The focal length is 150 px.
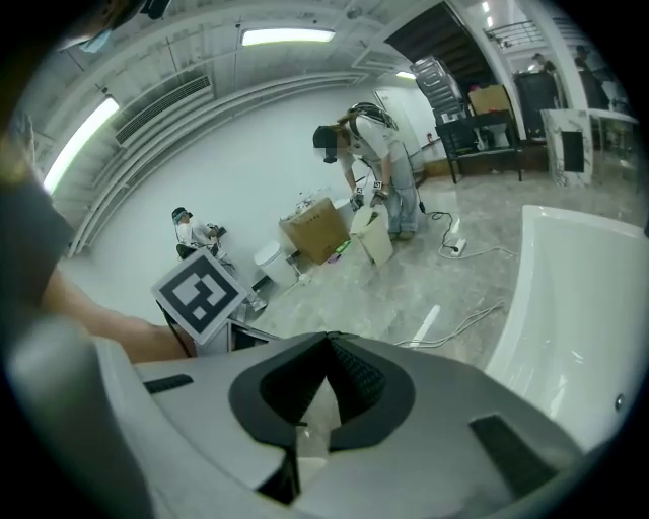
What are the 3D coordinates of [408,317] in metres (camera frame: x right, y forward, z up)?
(0.485, 0.800, -0.358)

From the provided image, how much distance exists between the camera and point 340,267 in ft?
5.390

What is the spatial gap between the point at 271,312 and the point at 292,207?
1603mm

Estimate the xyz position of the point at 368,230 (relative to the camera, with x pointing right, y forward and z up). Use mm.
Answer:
(334, 1152, 204)

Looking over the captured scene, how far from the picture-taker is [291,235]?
84.48 inches

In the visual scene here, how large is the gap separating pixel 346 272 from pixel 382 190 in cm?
83.1

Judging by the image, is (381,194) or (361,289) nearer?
(381,194)

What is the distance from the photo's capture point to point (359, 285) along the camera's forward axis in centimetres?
125.6

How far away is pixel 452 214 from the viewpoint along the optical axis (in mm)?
1251

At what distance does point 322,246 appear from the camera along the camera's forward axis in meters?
1.864

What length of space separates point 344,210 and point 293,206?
82.4 centimetres

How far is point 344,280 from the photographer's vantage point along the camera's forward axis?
1.418 metres

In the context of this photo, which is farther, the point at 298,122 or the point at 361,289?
the point at 298,122

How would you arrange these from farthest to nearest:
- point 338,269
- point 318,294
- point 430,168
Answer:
point 430,168 → point 338,269 → point 318,294

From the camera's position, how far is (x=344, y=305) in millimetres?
1164

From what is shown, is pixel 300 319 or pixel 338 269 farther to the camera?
pixel 338 269

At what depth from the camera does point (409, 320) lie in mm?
783

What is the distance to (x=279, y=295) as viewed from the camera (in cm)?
184.3

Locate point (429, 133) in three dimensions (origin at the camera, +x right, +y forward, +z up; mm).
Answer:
(3451, 3657, 4110)

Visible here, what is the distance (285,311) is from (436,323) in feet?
4.335

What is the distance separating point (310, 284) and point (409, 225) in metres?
1.188

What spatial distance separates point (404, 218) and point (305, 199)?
1.183 meters

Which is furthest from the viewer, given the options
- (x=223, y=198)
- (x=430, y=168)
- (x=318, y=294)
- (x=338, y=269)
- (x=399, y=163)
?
(x=430, y=168)
